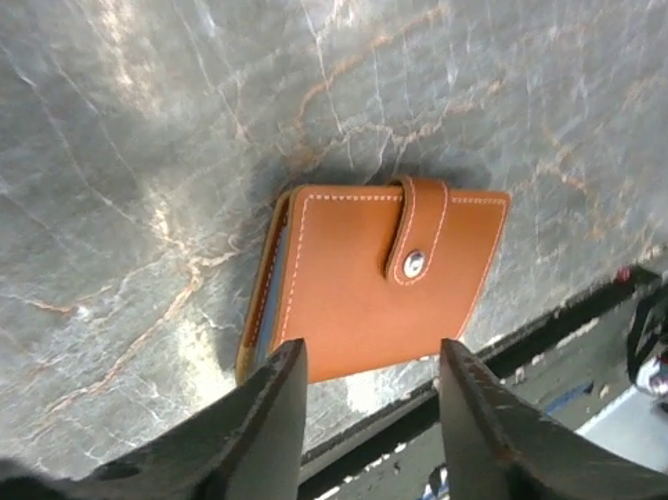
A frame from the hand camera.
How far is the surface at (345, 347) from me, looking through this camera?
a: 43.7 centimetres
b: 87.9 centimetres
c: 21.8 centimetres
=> c
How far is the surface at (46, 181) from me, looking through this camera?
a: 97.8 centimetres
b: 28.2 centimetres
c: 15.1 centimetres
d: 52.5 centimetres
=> c
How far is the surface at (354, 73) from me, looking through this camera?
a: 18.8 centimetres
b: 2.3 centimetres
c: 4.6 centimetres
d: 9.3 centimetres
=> a
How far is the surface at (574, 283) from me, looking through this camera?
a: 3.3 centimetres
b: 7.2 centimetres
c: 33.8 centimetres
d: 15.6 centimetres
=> c
